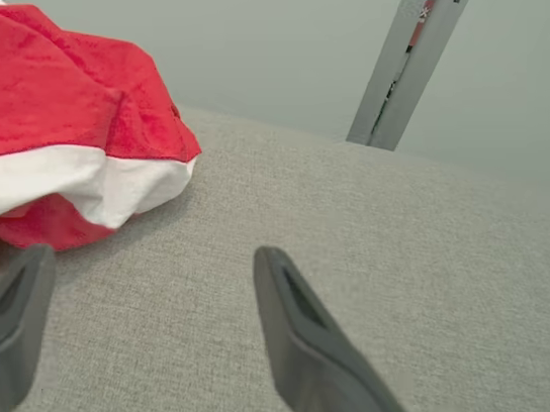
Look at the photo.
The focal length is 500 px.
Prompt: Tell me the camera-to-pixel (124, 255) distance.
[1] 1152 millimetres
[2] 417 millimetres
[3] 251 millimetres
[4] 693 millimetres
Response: [3]

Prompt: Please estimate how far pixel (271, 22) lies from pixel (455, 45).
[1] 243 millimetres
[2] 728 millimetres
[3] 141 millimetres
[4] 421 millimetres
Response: [1]

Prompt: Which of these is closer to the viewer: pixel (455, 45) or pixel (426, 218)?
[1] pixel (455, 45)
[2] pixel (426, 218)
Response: [2]

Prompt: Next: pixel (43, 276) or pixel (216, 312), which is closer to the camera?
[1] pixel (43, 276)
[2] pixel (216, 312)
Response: [1]

